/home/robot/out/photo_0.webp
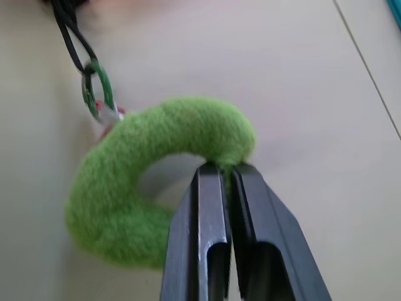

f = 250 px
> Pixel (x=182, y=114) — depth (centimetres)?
8.9 centimeters
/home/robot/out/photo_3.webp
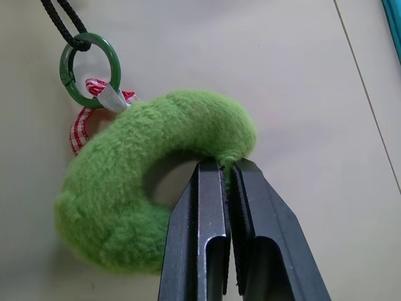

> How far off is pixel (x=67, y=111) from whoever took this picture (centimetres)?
9.4 centimeters
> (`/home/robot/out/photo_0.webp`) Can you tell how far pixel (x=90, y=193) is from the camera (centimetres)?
7.7 centimeters
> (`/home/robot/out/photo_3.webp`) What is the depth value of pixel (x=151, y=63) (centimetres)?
11.3 centimeters
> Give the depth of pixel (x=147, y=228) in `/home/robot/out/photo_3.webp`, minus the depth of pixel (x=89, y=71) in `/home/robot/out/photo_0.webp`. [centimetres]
-3.0 centimeters
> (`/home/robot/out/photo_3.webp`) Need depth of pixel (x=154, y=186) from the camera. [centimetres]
9.7 centimeters
